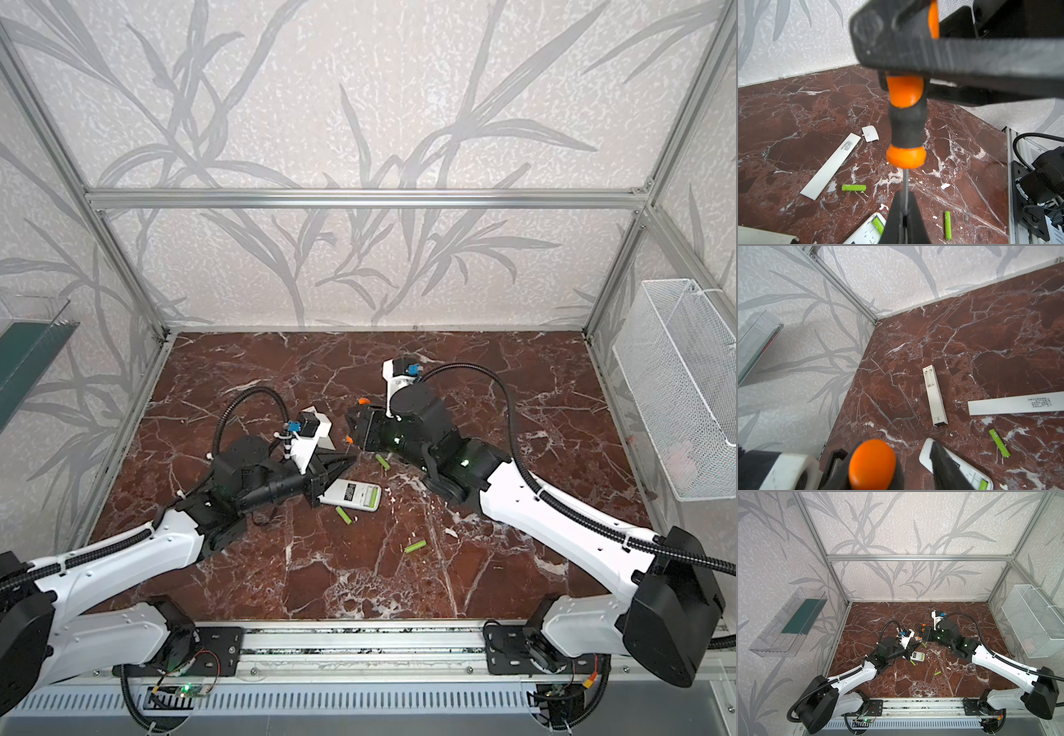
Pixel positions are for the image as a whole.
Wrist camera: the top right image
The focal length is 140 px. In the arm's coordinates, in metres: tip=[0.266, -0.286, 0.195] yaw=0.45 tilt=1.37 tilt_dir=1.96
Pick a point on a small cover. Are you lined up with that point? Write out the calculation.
Small cover: at (870, 133)
Where the gripper would land if lowered straight down: (904, 200)
Gap right in the image ≈ -0.049 m
Gap up in the image ≈ 0.227 m
Image right, in the arm's axes = (cos(yaw), sin(yaw)) = (cos(0.45), sin(0.45)) = (0.900, 0.435)
Image up, in the arm's axes = (-sin(yaw), cos(yaw)) = (-0.435, 0.900)
Move = gap right × image right + gap up × image up = -0.049 × (0.900, 0.435) + 0.227 × (-0.435, 0.900) = (-0.143, 0.183) m
Target = tip + move = (0.266, -0.286) + (-0.143, 0.183) = (0.123, -0.103) m
Length of the move = √((-0.143)² + 0.183²) = 0.232 m
Lined up (within 0.02 m)? 0.232 ≥ 0.02, so no
